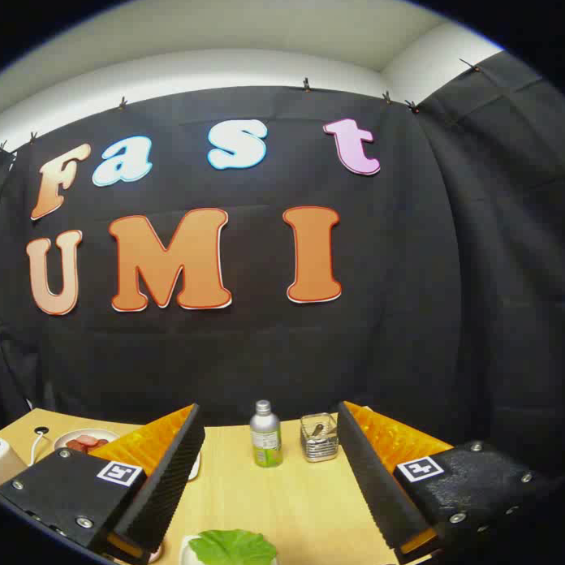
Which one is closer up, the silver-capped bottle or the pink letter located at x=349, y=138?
silver-capped bottle

